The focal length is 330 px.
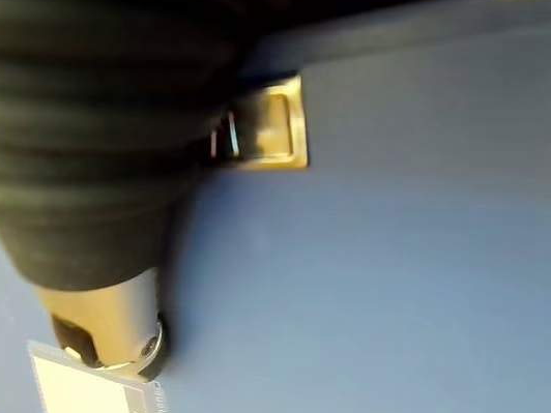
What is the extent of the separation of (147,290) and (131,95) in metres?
0.06

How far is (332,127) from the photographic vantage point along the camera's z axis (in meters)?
0.08

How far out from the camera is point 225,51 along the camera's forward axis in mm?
70

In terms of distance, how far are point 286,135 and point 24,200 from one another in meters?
0.06

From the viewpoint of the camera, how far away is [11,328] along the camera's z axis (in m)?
0.15

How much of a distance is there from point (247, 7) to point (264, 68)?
0.02m

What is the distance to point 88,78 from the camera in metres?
0.06

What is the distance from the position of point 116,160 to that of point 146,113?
0.01 metres

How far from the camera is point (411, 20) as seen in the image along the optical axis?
0.244 feet

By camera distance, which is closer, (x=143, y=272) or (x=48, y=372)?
(x=143, y=272)

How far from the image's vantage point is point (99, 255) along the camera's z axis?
0.288ft

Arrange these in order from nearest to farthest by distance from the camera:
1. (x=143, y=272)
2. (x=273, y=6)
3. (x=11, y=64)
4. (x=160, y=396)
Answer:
(x=11, y=64)
(x=273, y=6)
(x=143, y=272)
(x=160, y=396)

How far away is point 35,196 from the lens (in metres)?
0.07

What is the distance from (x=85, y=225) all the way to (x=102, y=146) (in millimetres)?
22

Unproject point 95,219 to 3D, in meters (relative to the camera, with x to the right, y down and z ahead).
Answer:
(-0.043, 0.003, 0.075)

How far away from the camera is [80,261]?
0.09m

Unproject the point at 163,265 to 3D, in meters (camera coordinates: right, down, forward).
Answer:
(-0.045, 0.023, 0.125)

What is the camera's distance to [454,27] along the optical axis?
7.3 cm

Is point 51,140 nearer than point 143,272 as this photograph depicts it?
Yes

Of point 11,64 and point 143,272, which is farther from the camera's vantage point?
point 143,272

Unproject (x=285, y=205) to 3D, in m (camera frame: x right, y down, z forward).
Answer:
(0.003, 0.000, 0.103)

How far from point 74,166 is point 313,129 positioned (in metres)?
0.06

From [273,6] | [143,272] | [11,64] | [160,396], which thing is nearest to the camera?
[11,64]
